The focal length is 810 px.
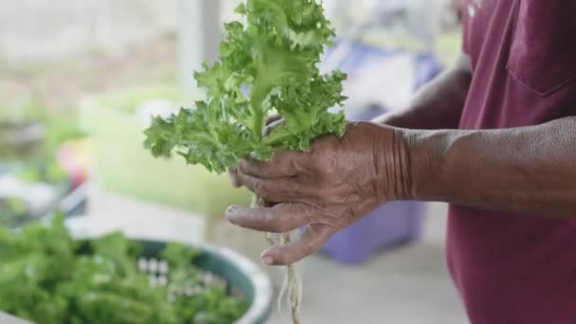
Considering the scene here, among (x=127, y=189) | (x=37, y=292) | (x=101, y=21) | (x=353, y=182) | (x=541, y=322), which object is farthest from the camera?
(x=101, y=21)

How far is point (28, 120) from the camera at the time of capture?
3.36 metres

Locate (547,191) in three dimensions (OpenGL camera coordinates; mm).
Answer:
(286, -33, -897)

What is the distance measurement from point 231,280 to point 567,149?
3.62 feet

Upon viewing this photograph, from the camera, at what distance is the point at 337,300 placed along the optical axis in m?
2.86

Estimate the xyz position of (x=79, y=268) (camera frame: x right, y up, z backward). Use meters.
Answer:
(-0.45, -0.23, -1.74)

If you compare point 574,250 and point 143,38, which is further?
point 143,38

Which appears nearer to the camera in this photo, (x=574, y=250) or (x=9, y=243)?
(x=574, y=250)

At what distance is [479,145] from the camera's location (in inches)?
35.9

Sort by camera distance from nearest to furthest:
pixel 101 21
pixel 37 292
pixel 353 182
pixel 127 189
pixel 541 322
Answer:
pixel 353 182
pixel 541 322
pixel 37 292
pixel 127 189
pixel 101 21

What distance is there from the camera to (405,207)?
3309 mm

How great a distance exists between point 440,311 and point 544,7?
202 cm

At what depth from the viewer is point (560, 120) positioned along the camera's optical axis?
902mm

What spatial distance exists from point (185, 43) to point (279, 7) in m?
1.93

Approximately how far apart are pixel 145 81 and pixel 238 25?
3.12 meters

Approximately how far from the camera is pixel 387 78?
310cm

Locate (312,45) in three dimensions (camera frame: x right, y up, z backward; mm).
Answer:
(27, 131, -910)

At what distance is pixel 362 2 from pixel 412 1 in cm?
77

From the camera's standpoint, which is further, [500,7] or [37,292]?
[37,292]

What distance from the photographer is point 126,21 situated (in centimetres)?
373

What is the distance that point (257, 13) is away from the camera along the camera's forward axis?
901 millimetres

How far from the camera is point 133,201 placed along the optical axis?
99.7 inches

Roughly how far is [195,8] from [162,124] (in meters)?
1.77
